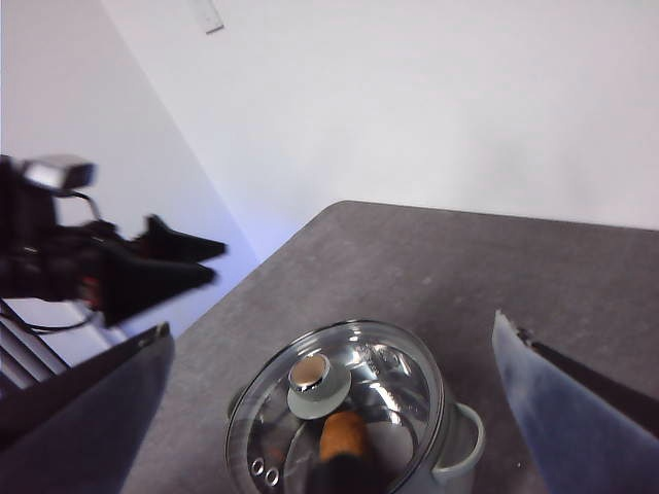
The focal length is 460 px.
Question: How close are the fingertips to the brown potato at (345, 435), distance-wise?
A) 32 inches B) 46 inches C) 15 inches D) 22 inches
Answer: C

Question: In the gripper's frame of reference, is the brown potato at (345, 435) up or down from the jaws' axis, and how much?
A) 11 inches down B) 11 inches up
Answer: A

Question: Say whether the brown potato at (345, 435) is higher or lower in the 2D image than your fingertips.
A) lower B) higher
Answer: A

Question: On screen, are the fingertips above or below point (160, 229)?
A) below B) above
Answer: A

